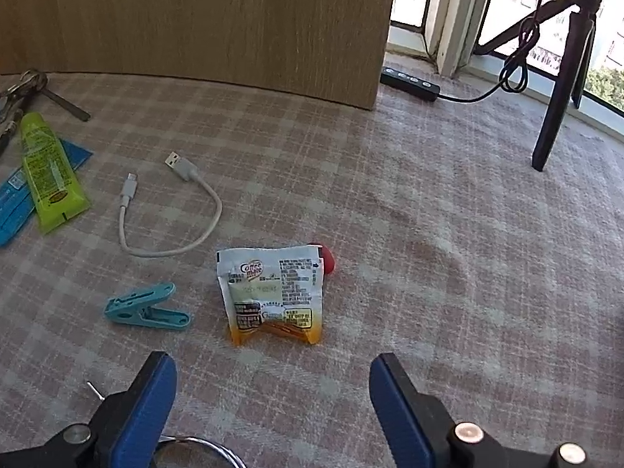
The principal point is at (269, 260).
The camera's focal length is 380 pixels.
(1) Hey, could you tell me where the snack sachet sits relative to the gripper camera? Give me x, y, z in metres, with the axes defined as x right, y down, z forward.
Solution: (0.001, 0.024, 0.208)
